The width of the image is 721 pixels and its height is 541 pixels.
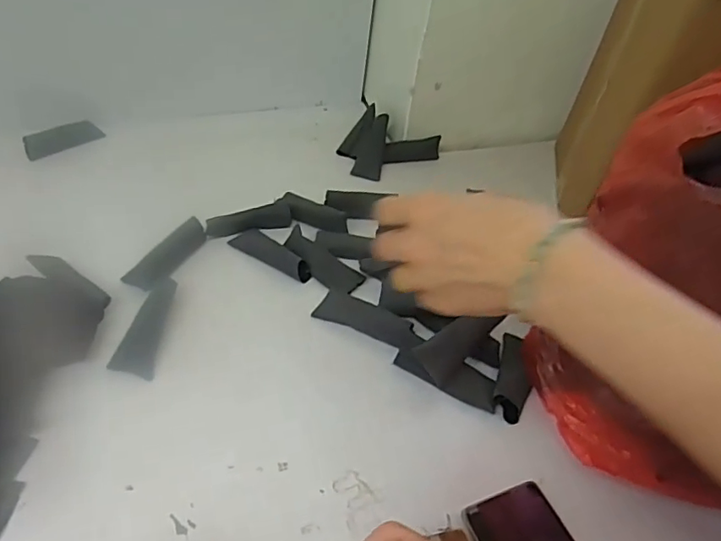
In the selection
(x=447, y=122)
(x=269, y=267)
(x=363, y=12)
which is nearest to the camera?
(x=269, y=267)

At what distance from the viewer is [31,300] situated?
0.533 meters

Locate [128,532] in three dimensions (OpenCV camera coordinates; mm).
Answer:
(-180, 204, 417)

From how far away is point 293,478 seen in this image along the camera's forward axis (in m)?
0.468

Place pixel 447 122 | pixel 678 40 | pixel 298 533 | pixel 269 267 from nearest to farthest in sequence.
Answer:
pixel 298 533 → pixel 678 40 → pixel 269 267 → pixel 447 122

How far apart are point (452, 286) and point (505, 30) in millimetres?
570

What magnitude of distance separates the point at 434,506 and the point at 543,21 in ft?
2.115

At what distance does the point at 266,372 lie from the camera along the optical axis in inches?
21.13

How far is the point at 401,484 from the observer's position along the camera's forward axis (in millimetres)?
469

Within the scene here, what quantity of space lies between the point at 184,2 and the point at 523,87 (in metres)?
0.541

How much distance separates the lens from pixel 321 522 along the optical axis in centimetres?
44.4

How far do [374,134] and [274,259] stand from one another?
28.6 centimetres

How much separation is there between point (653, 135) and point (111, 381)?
0.487 meters

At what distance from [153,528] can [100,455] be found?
8.1 cm

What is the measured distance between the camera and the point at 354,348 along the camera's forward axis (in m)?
0.564

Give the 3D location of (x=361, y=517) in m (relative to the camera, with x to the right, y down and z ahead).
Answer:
(0.000, 0.202, 0.449)

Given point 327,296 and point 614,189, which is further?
point 327,296

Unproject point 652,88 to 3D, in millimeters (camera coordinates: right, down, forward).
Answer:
(281, -176, 547)

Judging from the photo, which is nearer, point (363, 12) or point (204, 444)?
point (204, 444)

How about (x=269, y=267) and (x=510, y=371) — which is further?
(x=269, y=267)

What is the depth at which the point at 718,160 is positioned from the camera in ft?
1.631

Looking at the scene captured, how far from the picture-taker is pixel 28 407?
466 millimetres

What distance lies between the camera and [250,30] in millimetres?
892
